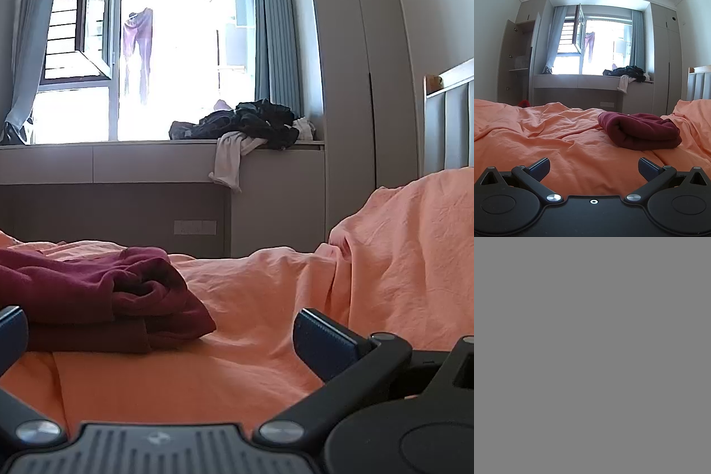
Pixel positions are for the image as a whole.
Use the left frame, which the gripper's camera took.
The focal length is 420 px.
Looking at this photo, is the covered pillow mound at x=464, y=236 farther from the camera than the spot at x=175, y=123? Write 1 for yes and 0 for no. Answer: 0
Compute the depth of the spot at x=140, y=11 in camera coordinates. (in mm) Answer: Approximately 2681 mm.
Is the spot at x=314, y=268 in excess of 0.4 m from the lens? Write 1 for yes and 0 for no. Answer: 1
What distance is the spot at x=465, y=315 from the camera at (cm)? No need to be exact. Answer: Roughly 38 cm.
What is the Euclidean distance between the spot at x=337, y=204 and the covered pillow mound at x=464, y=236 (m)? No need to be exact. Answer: Best guess: 1.54 m.
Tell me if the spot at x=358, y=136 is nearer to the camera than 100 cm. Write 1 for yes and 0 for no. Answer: 0
